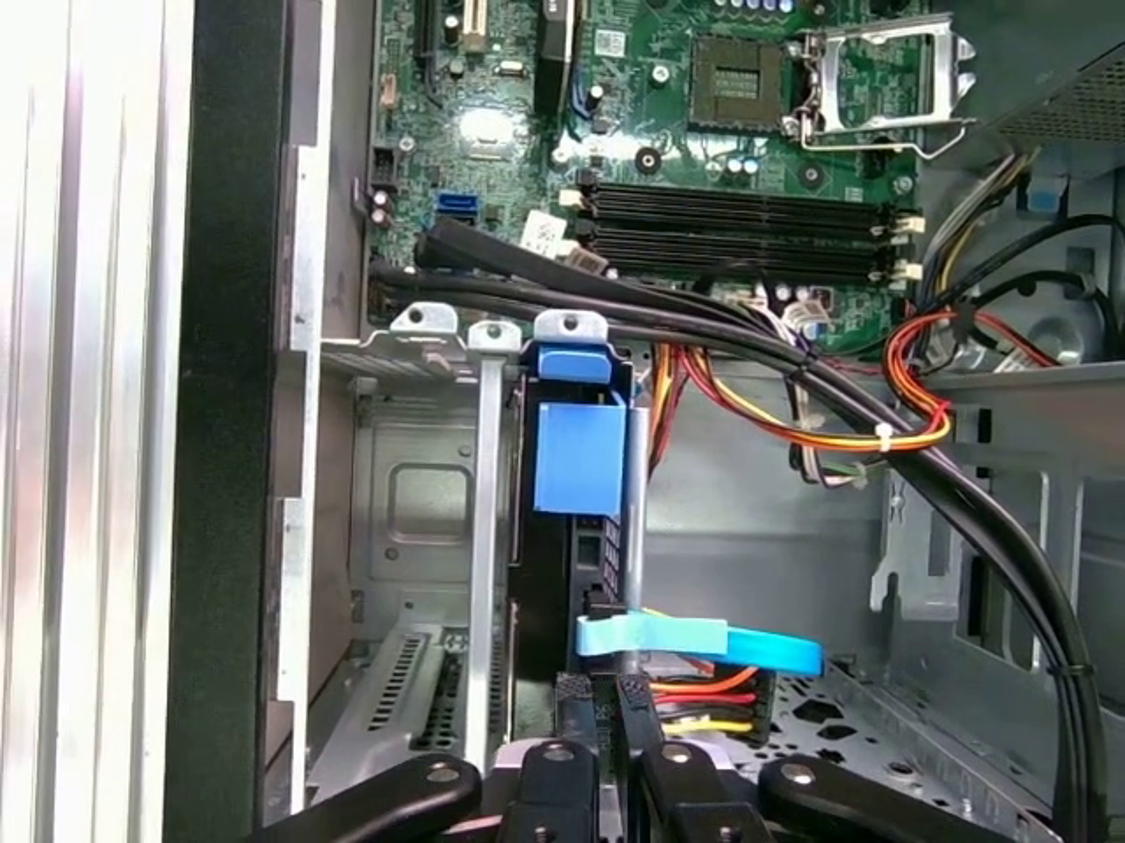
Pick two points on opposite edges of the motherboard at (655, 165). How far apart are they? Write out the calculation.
Actual span ~ 24.3 cm
Edges: (373, 153), (914, 177)
Span in the image = sqrt((914 - 373)**2 + (177 - 153)**2) = 542 px
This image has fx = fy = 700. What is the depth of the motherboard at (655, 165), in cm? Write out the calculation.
Depth = focal length * actual span / span in the image = 700 * 24.3 / 542 = 31.4 cm
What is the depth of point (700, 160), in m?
0.31
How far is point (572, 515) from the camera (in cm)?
17.1
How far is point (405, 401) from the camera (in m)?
0.32
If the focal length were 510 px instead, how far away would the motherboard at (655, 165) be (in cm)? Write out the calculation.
Depth = focal length * actual span / span in the image = 510 * 24.3 / 542 = 22.9 cm
